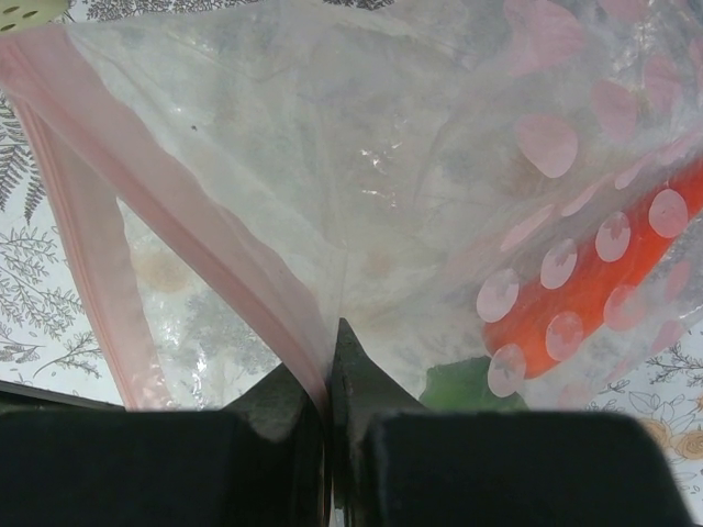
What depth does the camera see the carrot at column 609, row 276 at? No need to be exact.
Around 30 cm
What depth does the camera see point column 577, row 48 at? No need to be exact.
Around 28 cm
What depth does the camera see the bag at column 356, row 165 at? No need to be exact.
Around 30 cm
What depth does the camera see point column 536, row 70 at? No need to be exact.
Around 28 cm
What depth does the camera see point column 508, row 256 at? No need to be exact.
Around 31 cm
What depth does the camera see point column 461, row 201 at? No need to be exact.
Around 30 cm
